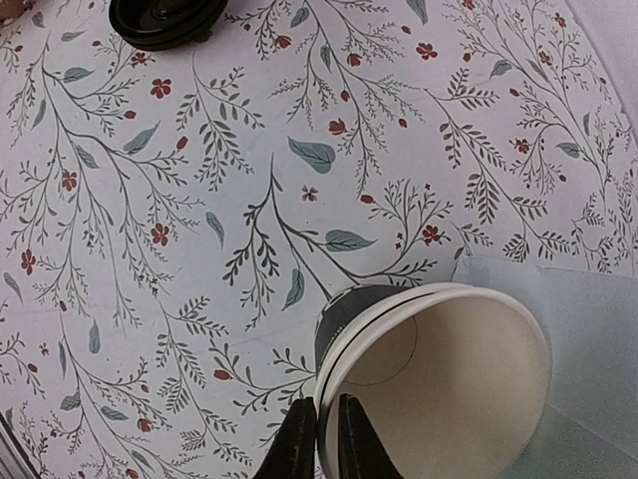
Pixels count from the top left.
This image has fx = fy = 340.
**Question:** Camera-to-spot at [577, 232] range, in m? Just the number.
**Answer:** 0.241

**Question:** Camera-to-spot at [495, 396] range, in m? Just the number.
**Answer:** 0.123

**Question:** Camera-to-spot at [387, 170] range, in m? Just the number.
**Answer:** 0.223

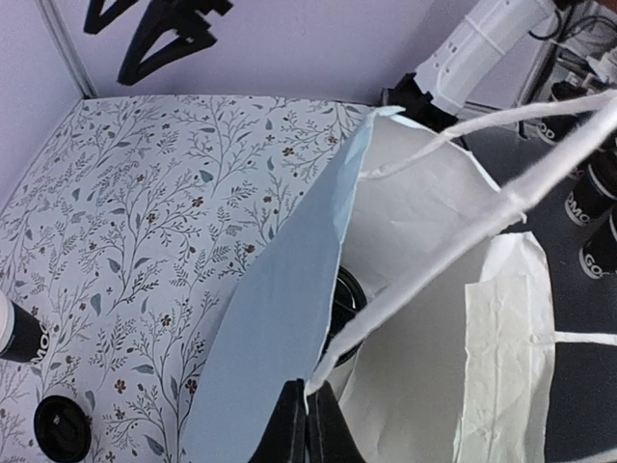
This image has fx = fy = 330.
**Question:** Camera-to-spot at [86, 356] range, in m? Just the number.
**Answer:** 0.341

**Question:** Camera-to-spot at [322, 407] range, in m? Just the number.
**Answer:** 0.074

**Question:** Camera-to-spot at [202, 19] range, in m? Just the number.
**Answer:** 0.192

